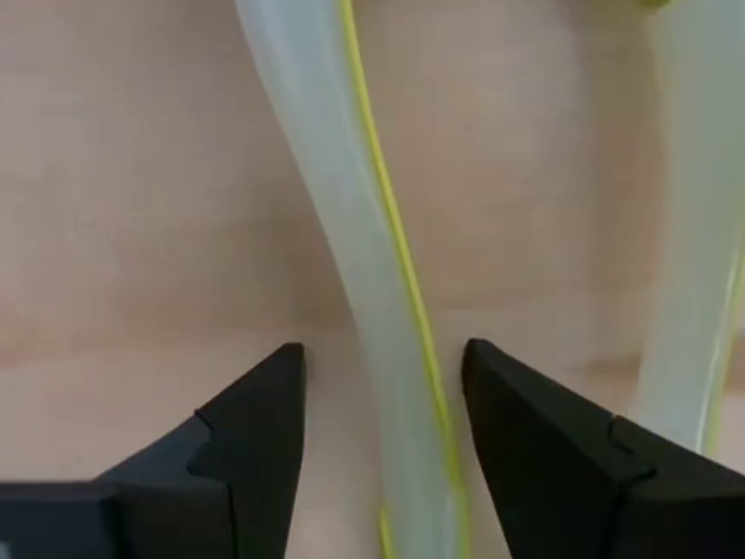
**Question:** Which horizontal and vertical shift centers the end effector on the yellow-green dish brush at (367, 257) in inches? Digits only. Use signs: + is right and up.
**Answer:** -0.2, 0.9

